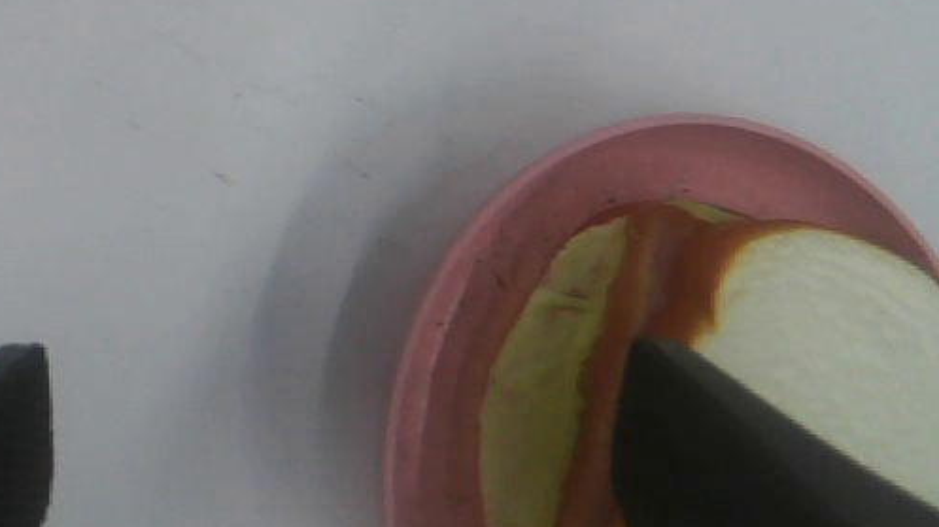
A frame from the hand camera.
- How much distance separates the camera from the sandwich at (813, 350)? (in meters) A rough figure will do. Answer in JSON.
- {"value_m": 0.27}
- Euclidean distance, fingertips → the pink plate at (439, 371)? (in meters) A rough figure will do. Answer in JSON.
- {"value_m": 0.16}
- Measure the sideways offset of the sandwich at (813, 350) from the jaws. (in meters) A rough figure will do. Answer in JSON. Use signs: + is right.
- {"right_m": 0.14}
